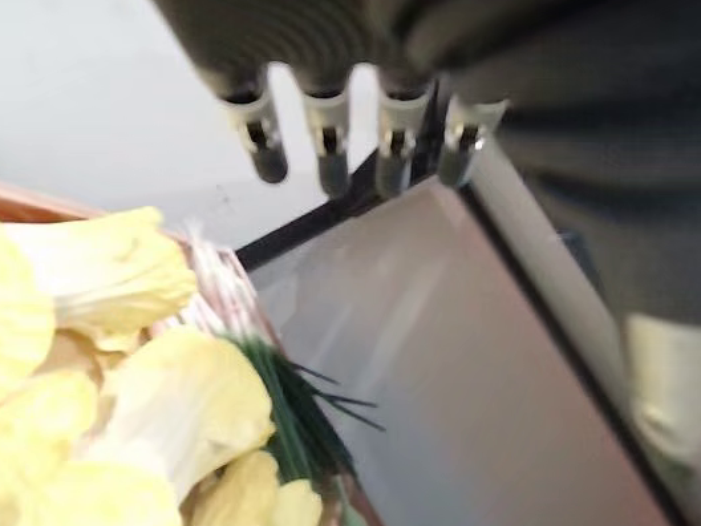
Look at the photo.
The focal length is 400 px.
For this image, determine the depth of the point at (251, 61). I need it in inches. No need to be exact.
4
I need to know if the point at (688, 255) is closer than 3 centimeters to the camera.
no
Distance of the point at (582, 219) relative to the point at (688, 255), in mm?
19
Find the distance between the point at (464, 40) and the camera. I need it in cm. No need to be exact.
6
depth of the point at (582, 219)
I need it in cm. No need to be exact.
8
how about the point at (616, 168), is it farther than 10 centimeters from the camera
no
